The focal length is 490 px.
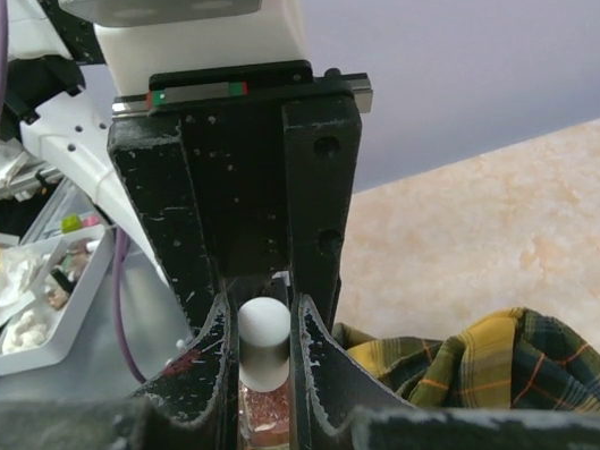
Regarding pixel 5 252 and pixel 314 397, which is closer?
pixel 314 397

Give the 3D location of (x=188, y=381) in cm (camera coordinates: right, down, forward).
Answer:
(-1.9, 2.7, 8.3)

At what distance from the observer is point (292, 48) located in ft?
0.479

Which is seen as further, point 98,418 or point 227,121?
point 227,121

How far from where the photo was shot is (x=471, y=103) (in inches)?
27.63

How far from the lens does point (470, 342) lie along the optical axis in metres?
0.351

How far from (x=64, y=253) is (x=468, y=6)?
71.0cm

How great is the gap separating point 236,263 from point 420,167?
61.9 centimetres

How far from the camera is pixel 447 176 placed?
66.6cm

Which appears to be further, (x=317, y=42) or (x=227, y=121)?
(x=317, y=42)

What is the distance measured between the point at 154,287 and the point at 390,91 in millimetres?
434

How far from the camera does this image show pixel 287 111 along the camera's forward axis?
13.8 cm

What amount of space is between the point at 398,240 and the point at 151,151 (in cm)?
49.5

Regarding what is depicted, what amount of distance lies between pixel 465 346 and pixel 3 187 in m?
1.240

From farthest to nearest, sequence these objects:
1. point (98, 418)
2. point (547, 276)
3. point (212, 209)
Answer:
point (547, 276) > point (212, 209) > point (98, 418)

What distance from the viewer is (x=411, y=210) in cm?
63.9

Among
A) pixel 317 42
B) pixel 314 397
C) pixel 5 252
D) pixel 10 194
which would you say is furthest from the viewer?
pixel 10 194

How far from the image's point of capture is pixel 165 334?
61.2 cm

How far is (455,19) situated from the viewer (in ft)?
2.085

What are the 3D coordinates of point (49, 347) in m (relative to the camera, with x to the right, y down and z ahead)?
(-0.325, 0.158, 0.618)

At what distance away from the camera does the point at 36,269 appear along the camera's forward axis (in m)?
0.767

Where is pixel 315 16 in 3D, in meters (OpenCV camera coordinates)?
(0.020, -0.265, 0.630)

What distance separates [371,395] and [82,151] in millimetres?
423
